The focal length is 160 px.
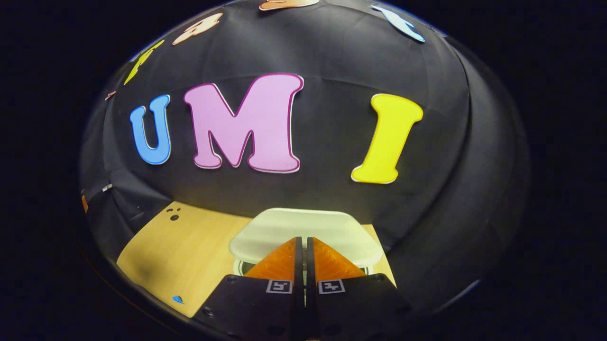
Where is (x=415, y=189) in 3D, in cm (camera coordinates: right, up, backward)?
(40.9, -5.4, -43.8)

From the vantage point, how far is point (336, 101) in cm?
30.9

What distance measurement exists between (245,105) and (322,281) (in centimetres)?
39.4

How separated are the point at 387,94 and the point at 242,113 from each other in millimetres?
367

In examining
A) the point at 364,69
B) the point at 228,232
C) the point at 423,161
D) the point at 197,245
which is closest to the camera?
the point at 364,69

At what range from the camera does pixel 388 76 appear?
254 mm

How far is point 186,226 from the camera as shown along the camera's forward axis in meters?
0.507

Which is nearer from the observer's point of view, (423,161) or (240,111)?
(240,111)

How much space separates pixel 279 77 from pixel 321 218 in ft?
1.185

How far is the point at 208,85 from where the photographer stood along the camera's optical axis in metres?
0.277

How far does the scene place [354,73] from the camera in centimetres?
26.4

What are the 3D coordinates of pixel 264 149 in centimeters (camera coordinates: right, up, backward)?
(-10.1, 7.8, -38.6)

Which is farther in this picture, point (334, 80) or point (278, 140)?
point (278, 140)

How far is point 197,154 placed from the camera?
396 mm

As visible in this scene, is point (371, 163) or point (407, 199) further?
point (407, 199)

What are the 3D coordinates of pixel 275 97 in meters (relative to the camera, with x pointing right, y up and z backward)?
(-0.064, 0.208, -0.308)

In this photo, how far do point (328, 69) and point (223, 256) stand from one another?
71.2 cm

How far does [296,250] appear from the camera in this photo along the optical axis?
0.381 ft

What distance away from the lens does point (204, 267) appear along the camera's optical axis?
1.130 ft

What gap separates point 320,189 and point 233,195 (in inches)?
12.53

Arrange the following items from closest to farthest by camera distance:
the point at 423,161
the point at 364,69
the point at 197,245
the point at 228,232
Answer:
the point at 364,69, the point at 423,161, the point at 197,245, the point at 228,232

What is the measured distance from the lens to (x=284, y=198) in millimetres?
494

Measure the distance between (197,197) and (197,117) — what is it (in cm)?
41.1
